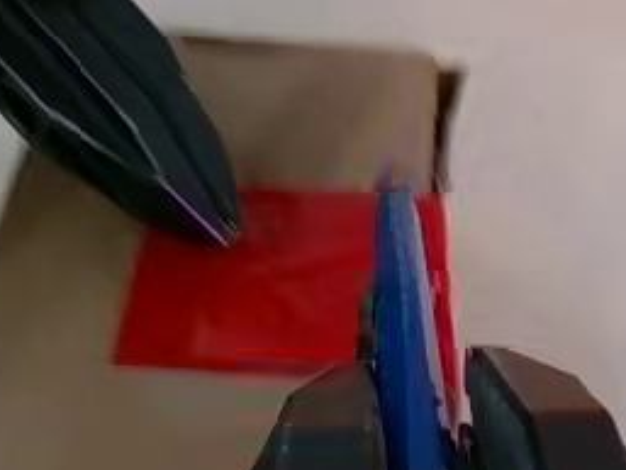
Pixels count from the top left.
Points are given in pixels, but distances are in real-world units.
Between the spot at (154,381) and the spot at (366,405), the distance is 0.100 m.
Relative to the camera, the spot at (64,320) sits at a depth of 0.183 m.
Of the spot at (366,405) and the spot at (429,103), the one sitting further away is the spot at (429,103).
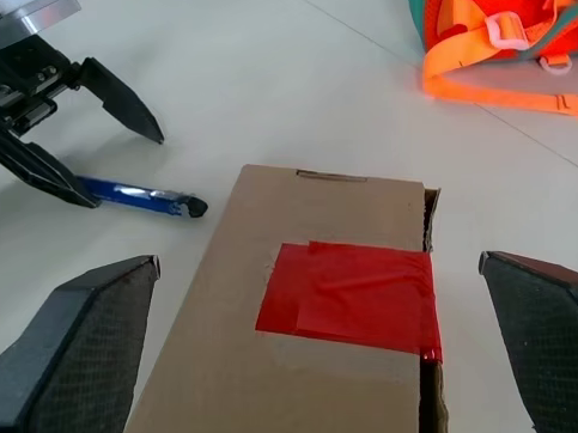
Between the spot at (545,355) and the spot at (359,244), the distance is 0.115 m.
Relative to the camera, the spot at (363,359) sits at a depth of 0.152 m.
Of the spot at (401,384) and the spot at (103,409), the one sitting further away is the spot at (401,384).
